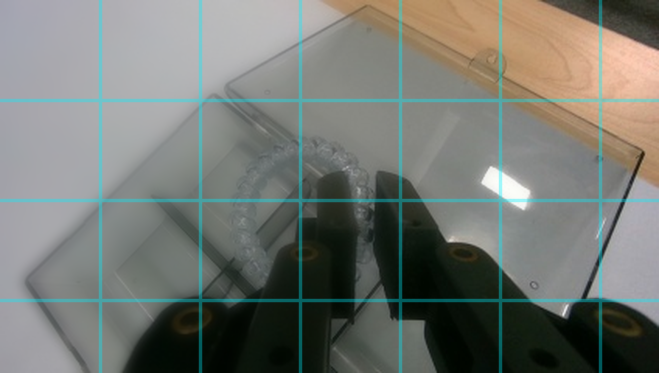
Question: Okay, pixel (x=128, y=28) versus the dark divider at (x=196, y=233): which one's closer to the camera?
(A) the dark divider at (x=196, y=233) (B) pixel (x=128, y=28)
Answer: A

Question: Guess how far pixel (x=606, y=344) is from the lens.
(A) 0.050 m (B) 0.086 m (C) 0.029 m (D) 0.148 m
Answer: A

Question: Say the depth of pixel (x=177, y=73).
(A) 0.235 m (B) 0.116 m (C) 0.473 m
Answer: A

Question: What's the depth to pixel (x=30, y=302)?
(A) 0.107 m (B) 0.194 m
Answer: B

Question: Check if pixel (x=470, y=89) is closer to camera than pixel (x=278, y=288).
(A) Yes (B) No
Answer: B

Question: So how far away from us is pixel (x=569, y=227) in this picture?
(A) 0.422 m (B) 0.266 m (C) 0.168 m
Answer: C

